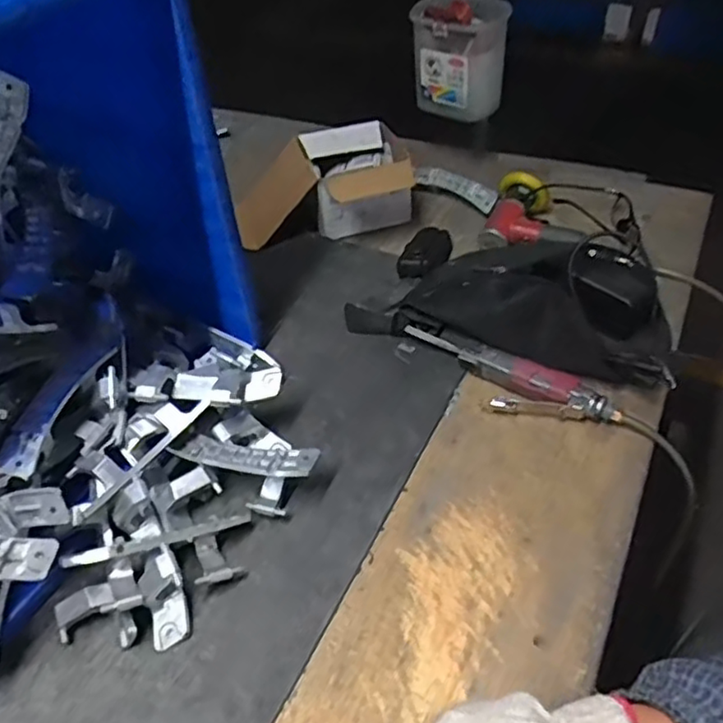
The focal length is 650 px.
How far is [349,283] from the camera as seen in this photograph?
2.838ft

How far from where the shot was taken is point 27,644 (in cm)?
51.6

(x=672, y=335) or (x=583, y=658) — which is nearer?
(x=583, y=658)

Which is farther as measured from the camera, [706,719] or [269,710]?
[269,710]

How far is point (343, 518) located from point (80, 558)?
0.718ft

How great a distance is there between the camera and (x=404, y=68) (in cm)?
105.1

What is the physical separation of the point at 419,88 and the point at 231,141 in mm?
371

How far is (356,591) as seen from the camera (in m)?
0.534

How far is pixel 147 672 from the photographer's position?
0.497 meters

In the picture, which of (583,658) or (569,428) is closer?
(583,658)

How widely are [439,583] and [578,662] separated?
4.65 inches

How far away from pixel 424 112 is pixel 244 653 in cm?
86.5

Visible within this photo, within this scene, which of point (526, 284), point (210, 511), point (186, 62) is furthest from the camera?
point (526, 284)

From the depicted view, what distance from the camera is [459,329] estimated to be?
730mm

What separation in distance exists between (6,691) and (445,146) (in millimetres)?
957

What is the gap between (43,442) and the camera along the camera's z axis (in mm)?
527

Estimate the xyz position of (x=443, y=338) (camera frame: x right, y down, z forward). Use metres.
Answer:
(0.094, -0.027, 0.738)

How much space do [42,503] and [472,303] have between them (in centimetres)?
45.3

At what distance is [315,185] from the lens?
2.887 feet

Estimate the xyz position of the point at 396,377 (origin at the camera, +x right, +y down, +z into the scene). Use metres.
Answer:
(0.039, 0.018, 0.719)

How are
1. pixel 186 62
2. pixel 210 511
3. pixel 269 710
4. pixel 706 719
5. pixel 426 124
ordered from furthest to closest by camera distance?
1. pixel 426 124
2. pixel 210 511
3. pixel 186 62
4. pixel 269 710
5. pixel 706 719

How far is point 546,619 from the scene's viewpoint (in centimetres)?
50.1

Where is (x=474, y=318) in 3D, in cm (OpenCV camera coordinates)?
(12.4, -4.7, 70.6)
